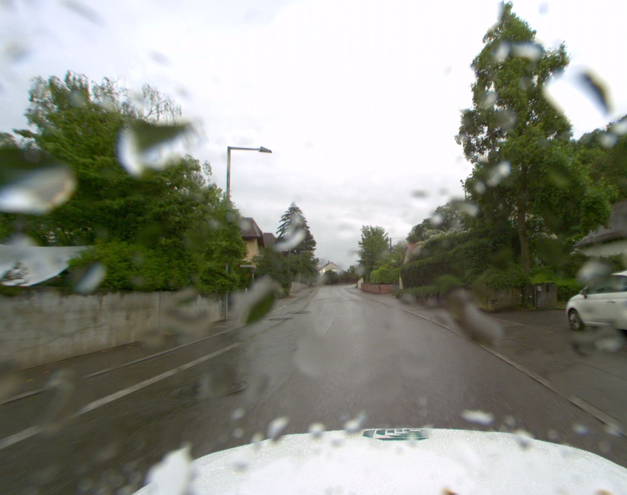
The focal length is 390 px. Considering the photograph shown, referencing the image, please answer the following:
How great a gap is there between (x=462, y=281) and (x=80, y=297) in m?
16.0

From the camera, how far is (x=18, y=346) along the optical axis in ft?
27.5

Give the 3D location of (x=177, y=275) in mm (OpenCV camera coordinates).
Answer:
(-4164, 952, 13706)

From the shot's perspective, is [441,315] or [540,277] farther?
[540,277]

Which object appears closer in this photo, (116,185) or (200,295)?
(116,185)

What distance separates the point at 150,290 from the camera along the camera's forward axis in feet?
41.1

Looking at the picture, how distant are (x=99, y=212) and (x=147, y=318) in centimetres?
313

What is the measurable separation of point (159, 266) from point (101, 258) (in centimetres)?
173

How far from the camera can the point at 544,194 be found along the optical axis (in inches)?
658

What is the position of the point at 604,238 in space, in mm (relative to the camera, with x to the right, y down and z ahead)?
(21518, -745, 25738)

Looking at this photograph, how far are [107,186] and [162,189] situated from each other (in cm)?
134

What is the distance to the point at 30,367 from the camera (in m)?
8.61

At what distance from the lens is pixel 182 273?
14120 millimetres

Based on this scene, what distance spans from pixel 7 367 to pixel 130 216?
515 centimetres

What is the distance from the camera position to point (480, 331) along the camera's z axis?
9.78 metres

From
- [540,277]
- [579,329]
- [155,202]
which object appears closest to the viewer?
[579,329]

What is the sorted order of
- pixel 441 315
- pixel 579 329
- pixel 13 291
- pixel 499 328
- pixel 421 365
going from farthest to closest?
pixel 441 315, pixel 499 328, pixel 579 329, pixel 13 291, pixel 421 365

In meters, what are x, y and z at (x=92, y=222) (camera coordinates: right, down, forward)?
(-5.91, -0.61, 12.42)

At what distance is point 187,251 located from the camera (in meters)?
14.0

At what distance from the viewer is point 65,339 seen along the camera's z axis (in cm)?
946

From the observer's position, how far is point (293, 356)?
8.60 m

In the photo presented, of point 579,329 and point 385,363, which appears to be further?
point 579,329

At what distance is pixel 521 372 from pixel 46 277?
10.7 metres
